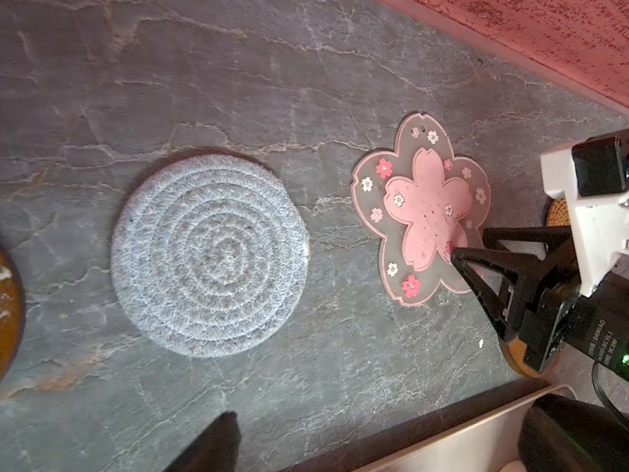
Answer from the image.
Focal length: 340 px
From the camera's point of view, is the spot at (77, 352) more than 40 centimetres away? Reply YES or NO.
NO
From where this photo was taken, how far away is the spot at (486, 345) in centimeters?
about 30.3 centimetres
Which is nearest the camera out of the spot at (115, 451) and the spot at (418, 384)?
the spot at (115, 451)
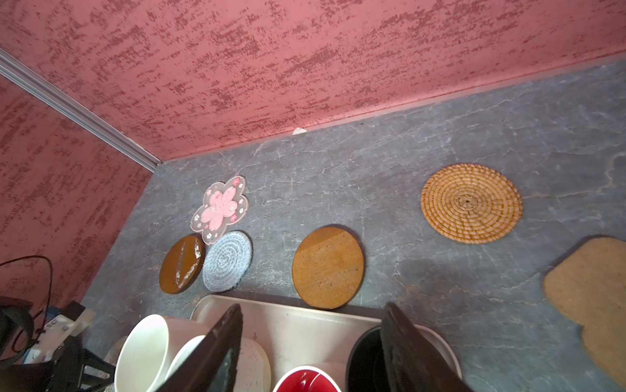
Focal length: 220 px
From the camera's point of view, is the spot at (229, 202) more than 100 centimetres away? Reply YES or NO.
NO
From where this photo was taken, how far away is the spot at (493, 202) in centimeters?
about 27.9 centimetres
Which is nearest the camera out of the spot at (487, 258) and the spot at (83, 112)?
the spot at (487, 258)
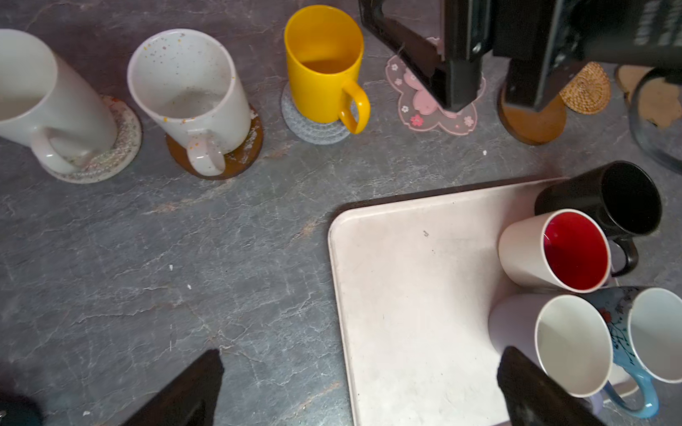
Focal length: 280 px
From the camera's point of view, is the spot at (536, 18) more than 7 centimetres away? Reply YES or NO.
YES
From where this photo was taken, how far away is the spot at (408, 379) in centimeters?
about 32.7 centimetres
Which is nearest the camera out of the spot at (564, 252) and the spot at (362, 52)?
the spot at (362, 52)
